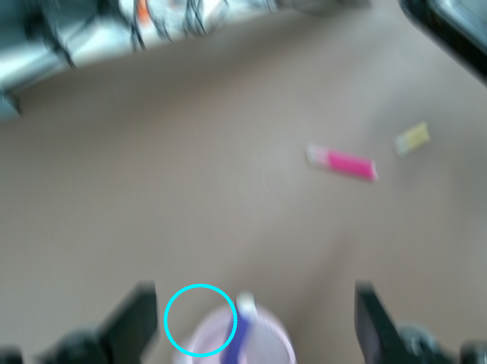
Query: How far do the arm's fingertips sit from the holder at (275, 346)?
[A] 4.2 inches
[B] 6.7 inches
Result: [B] 6.7 inches
